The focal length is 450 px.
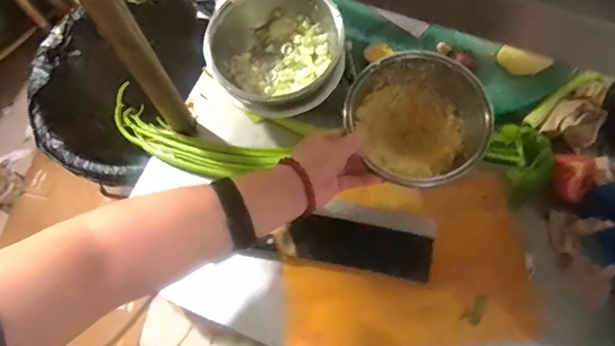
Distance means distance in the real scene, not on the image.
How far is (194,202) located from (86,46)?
82.9cm

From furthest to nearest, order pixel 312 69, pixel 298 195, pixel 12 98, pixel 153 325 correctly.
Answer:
pixel 12 98 > pixel 153 325 > pixel 312 69 > pixel 298 195

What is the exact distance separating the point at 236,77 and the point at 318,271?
1.053ft

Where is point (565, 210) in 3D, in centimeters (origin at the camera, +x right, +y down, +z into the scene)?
(36.7, 5.3, 63.6)

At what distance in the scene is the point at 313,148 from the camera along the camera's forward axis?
50.5 cm

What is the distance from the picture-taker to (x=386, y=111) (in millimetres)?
607

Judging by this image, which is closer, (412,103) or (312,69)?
(412,103)

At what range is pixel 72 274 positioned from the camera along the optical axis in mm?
330

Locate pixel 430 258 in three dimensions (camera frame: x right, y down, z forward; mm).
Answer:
(169, 117, 612)

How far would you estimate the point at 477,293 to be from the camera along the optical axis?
0.61 m

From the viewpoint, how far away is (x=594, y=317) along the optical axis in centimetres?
57.6

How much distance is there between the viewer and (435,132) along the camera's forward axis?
60.4 centimetres

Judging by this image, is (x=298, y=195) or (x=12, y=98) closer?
(x=298, y=195)

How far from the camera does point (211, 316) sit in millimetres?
1380

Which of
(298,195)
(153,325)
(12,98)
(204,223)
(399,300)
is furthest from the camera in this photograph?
(12,98)

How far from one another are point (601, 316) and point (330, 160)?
411 mm

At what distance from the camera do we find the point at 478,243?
24.29 inches

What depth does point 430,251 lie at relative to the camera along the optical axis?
2.014 feet

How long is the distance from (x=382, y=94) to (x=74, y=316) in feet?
1.45

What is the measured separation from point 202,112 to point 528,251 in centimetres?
54.6

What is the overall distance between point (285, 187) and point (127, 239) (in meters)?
0.16

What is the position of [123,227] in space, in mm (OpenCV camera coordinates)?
(-150, 45, 365)

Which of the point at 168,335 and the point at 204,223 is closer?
the point at 204,223
